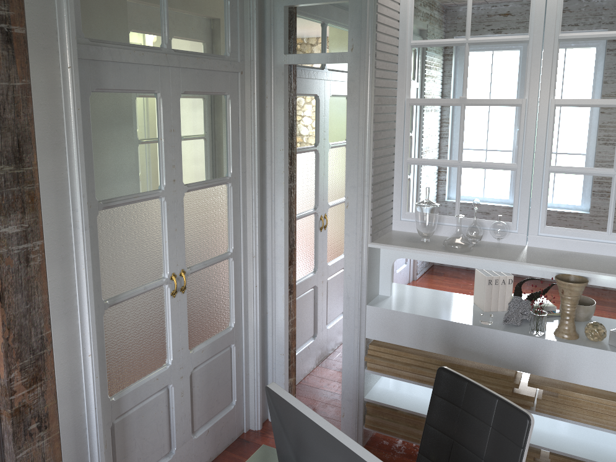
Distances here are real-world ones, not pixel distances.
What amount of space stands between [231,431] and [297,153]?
1.72 metres

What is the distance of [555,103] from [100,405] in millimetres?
2451

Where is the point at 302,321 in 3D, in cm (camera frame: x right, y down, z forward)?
(-4, 63, 386)

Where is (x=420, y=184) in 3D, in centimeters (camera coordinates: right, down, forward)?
(63, -26, 307)

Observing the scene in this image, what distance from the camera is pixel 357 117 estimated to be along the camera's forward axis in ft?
9.13

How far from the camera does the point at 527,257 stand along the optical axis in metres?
2.64

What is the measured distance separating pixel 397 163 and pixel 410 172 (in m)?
0.09

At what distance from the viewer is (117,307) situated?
2329mm

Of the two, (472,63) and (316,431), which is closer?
(316,431)

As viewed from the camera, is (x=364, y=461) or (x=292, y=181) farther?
(x=292, y=181)

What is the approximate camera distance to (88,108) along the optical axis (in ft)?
6.73

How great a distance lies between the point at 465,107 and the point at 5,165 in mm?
2169

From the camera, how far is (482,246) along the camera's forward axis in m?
2.82

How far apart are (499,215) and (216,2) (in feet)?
5.84

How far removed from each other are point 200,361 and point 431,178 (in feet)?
5.19

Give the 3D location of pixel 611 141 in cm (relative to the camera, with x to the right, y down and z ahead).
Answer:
(145, -43, 259)

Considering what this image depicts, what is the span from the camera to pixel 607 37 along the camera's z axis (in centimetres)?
250

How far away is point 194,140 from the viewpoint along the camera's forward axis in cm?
263

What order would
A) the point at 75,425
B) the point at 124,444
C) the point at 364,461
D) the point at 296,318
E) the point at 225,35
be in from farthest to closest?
the point at 296,318
the point at 225,35
the point at 124,444
the point at 75,425
the point at 364,461

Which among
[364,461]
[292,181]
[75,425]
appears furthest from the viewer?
[292,181]

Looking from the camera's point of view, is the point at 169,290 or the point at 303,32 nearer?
the point at 169,290

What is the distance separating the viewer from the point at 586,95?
259 centimetres

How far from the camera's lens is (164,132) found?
2424 millimetres
